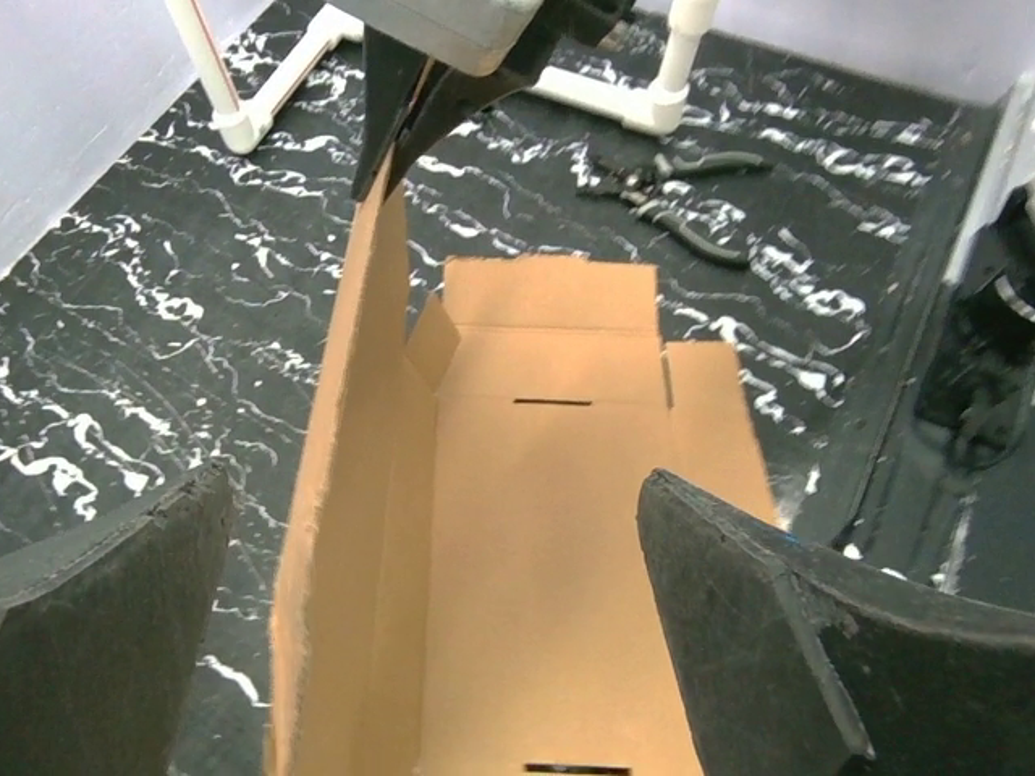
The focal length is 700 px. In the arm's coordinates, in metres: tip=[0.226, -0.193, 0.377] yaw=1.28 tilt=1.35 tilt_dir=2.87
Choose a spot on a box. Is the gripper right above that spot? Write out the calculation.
Box: pixel (473, 662)
Where the gripper would land: (476, 662)
Error right in the picture: about -0.002 m
Error up in the picture: about 0.000 m
Picture right, in the arm's axes = (cos(yaw), sin(yaw)) = (cos(1.28), sin(1.28)) = (0.287, 0.958)
Picture up, in the arm's axes = (-sin(yaw), cos(yaw)) = (-0.958, 0.287)
Move = error right * picture right + error up * picture up = -0.002 * (0.287, 0.958) + 0.000 * (-0.958, 0.287) = (-0.001, -0.002) m
New position = tip + move = (0.226, -0.193) + (-0.001, -0.002) = (0.225, -0.195) m
Distance to move = sqrt((-0.001)^2 + (-0.002)^2) = 0.002 m
Lined up (within 0.02 m)? 0.002 < 0.02, so yes
